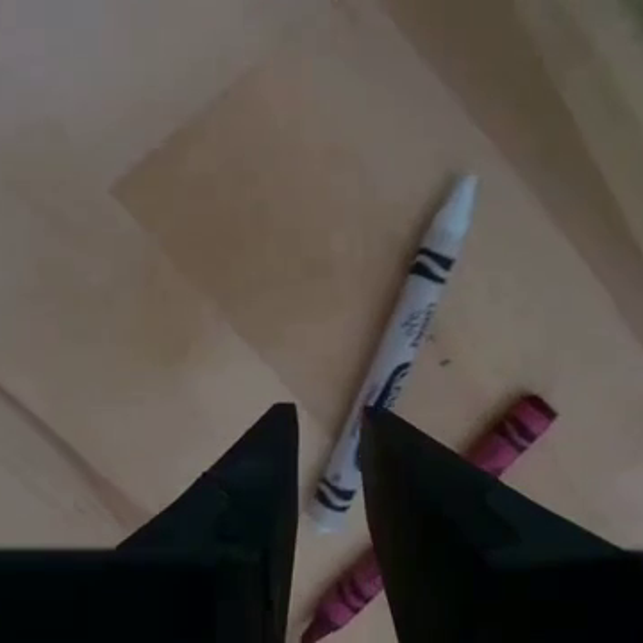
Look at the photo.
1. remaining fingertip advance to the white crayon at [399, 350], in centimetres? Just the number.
3.1
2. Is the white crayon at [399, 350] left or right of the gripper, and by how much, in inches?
right: 0.7
